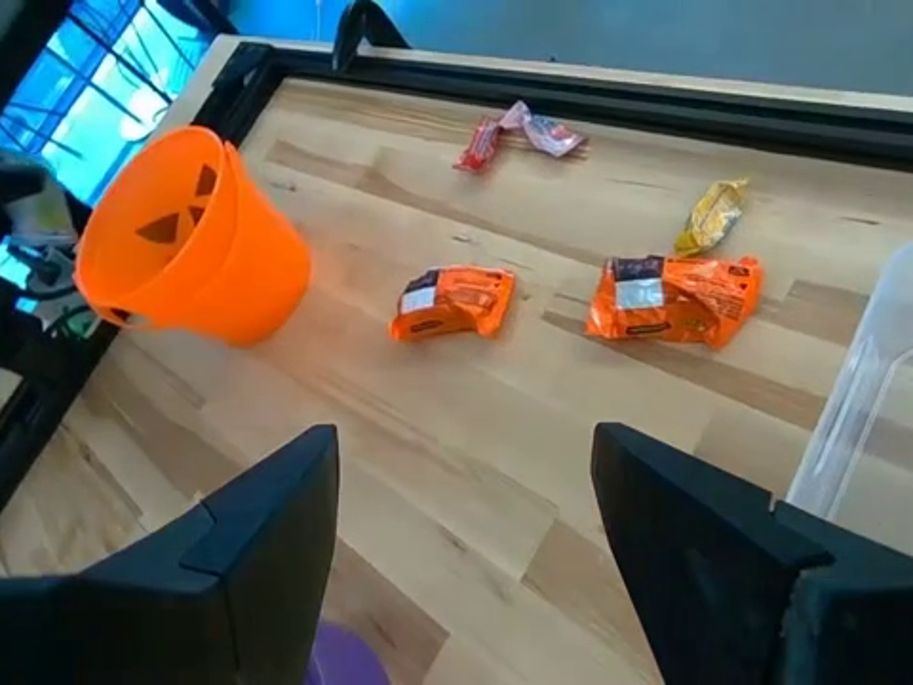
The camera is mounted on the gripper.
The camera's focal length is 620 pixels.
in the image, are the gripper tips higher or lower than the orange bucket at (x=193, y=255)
lower
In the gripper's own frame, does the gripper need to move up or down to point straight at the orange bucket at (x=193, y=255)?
down
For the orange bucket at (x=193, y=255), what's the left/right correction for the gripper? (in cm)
15.8 centimetres left
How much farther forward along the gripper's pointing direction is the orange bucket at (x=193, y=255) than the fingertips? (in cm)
approx. 29.5 centimetres
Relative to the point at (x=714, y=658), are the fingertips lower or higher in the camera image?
higher
